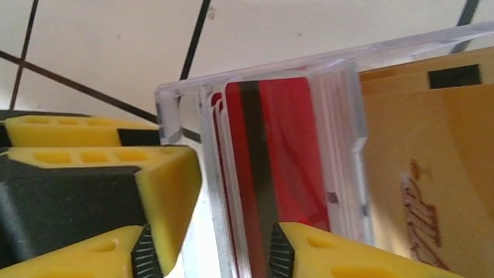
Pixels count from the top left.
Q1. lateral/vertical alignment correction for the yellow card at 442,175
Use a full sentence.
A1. Aiming the tool tip at the yellow card at 442,175 without moving forward requires 0.055m to the right and 0.015m up.

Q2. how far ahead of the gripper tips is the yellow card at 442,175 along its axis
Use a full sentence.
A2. Moving straight along its axis, the tool tip reaches the level of the yellow card at 442,175 after 0.007m.

